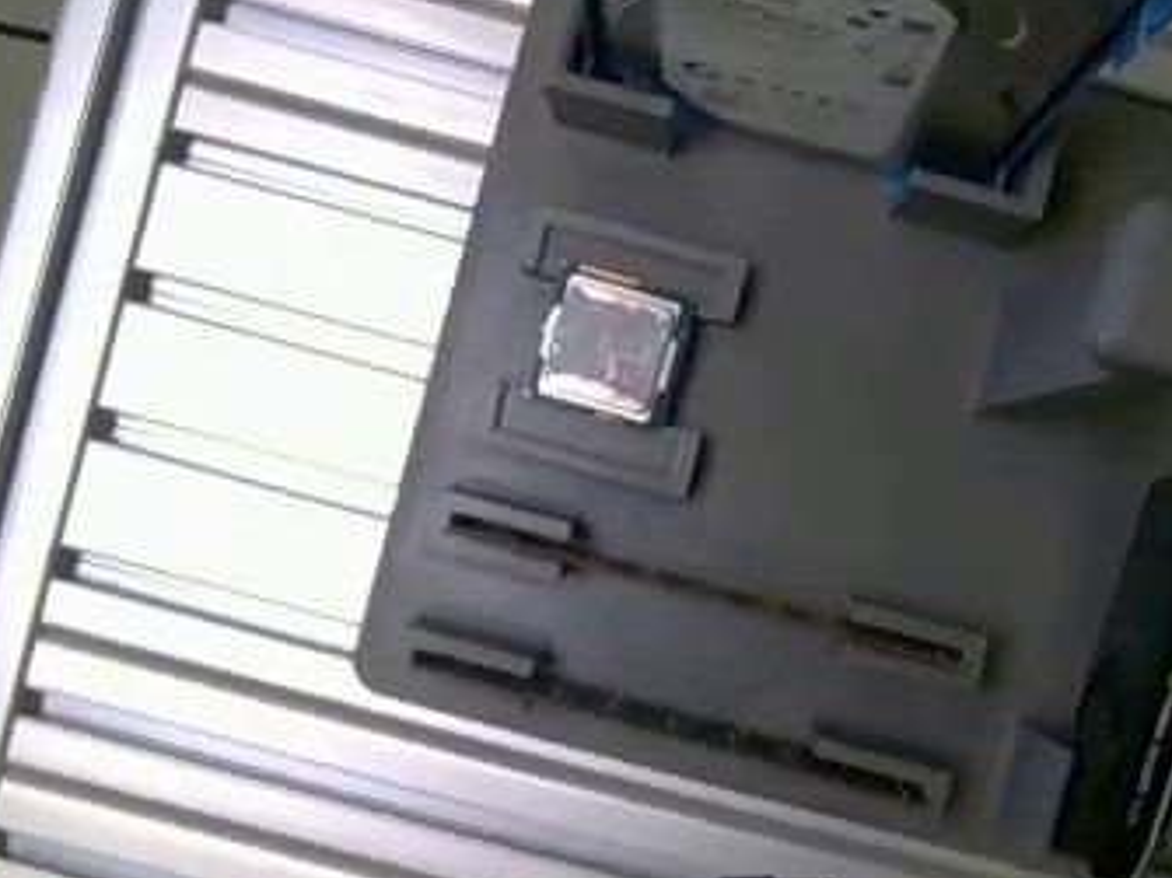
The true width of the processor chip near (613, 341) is 0.036 metres.
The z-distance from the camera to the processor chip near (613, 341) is 0.359 metres.
